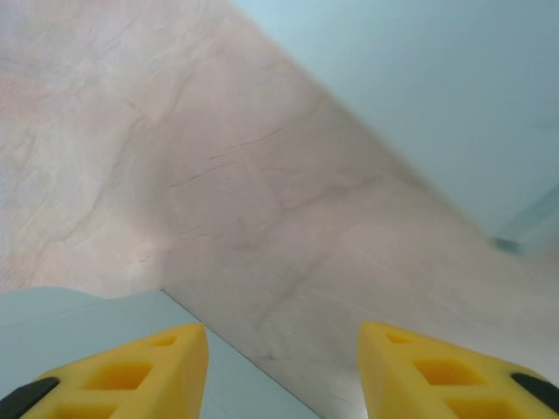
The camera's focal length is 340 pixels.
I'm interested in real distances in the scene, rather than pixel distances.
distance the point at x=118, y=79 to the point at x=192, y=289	0.171 metres.
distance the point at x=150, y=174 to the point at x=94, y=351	0.124 metres.
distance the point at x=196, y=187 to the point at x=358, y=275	0.116 metres.
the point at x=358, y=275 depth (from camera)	0.154 metres.
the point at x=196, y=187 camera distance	0.216 metres.
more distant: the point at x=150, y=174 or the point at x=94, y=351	The point at x=150, y=174.
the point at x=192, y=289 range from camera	0.223 metres.
